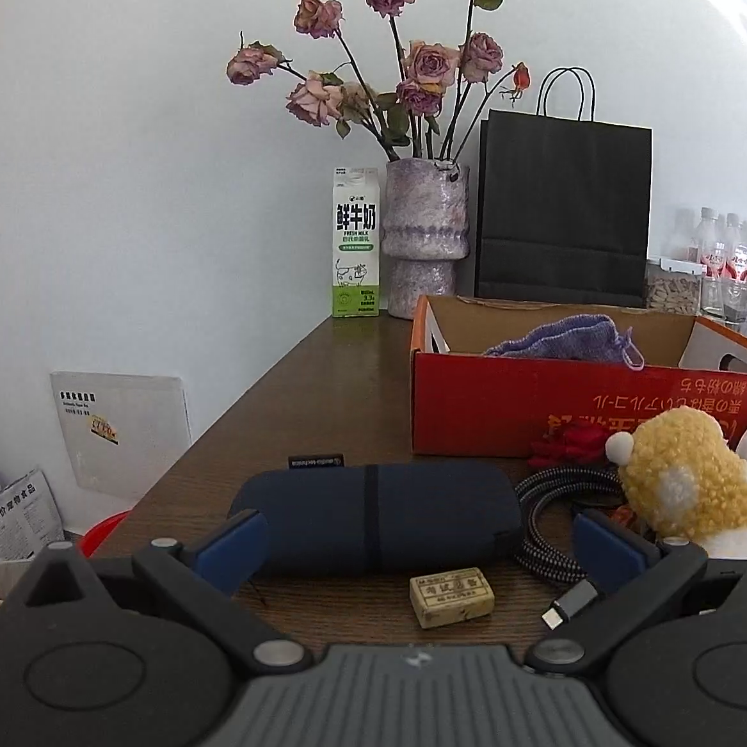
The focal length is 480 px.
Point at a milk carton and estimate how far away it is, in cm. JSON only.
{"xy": [354, 188], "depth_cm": 67.1}
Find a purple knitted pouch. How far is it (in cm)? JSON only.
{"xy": [593, 338], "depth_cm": 27.1}
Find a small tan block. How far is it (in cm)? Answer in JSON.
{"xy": [447, 598], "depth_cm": 18.3}
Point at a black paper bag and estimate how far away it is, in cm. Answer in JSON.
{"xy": [564, 191], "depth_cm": 63.9}
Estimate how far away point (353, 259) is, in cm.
70.6
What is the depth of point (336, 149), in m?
0.73
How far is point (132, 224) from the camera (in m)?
0.80
